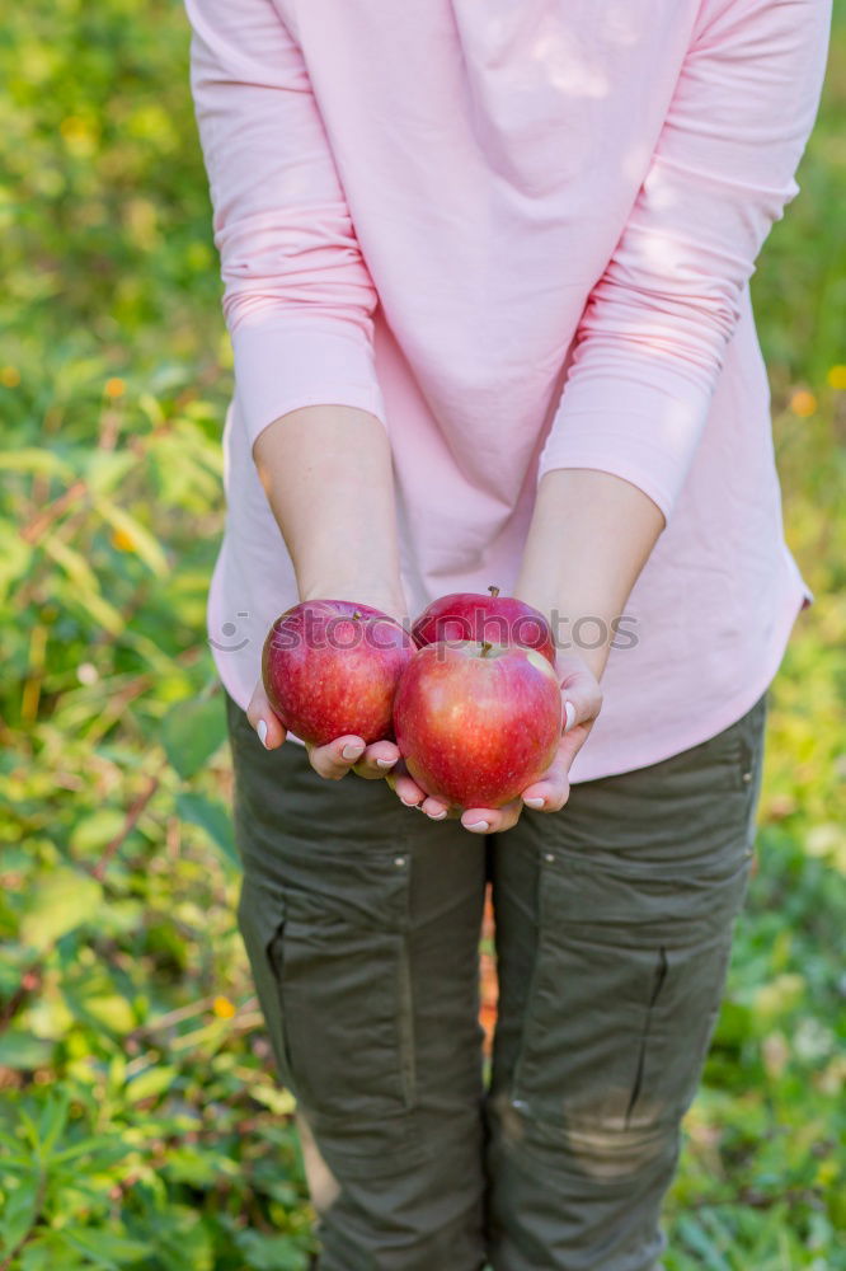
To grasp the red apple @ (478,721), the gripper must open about 81 millimeters.
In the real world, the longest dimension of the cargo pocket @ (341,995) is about 184 millimeters.
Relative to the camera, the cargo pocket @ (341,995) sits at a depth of 1210 millimeters.
